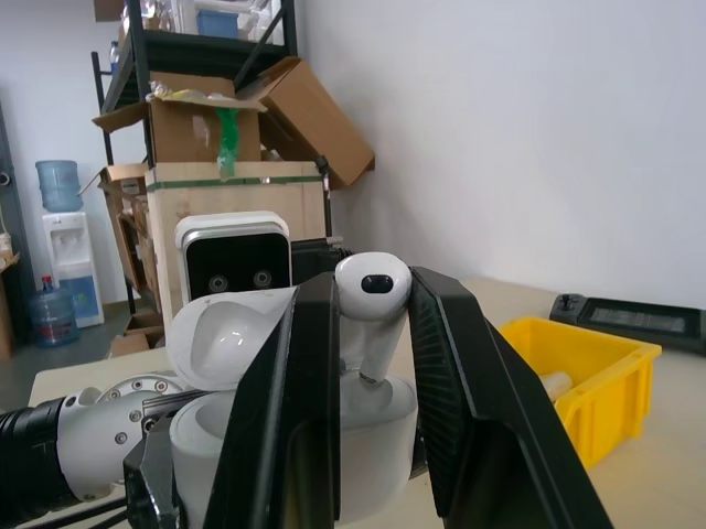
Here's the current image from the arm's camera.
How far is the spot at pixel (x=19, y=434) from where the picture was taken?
212 mm
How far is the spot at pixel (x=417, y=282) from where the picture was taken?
91 mm
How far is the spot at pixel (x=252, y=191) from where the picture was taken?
1058 mm
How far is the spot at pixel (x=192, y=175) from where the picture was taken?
996 mm
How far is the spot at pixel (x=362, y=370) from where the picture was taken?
104 mm
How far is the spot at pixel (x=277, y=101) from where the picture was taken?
1036 mm
